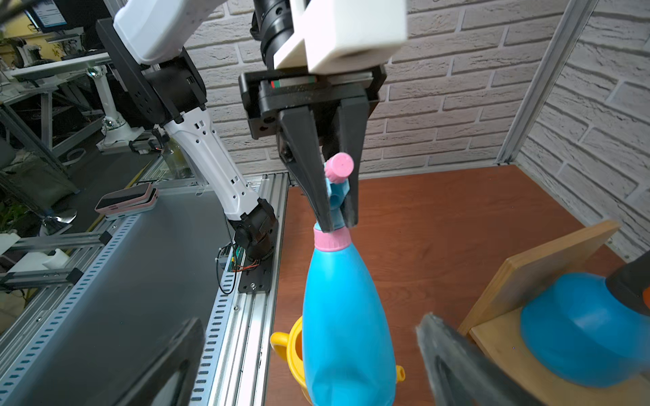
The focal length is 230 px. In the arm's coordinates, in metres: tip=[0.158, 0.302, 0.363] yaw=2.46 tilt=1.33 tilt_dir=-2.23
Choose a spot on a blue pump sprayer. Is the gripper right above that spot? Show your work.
Blue pump sprayer: pixel (344, 317)
Going straight down, the gripper lands: below the image
Error right in the image ≈ 0.015 m
Error up in the image ≈ 0.037 m
Image right, in the arm's axes = (cos(yaw), sin(yaw)) = (cos(2.46), sin(2.46)) = (-0.777, 0.630)
Image up, in the arm's axes = (-sin(yaw), cos(yaw)) = (-0.630, -0.777)
Move = error right × image right + error up × image up = 0.015 × (-0.777, 0.630) + 0.037 × (-0.630, -0.777) = (-0.035, -0.019) m
New position = tip + move = (0.158, 0.302) + (-0.035, -0.019) = (0.123, 0.283) m
Distance to move = √((-0.035)² + (-0.019)²) = 0.040 m
Lined up (within 0.02 m)? 0.040 ≥ 0.02, so no
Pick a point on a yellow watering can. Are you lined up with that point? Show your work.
Yellow watering can: pixel (285, 343)
Going straight down, the gripper lands: below the image
Error right in the image ≈ -0.063 m
Error up in the image ≈ 0.084 m
Image right, in the arm's axes = (cos(yaw), sin(yaw)) = (cos(2.46), sin(2.46)) = (-0.777, 0.630)
Image up, in the arm's axes = (-sin(yaw), cos(yaw)) = (-0.630, -0.777)
Move = error right × image right + error up × image up = -0.063 × (-0.777, 0.630) + 0.084 × (-0.630, -0.777) = (-0.004, -0.105) m
New position = tip + move = (0.158, 0.302) + (-0.004, -0.105) = (0.154, 0.197) m
Distance to move = √((-0.004)² + (-0.105)²) = 0.105 m
Lined up (within 0.02 m)? 0.105 ≥ 0.02, so no
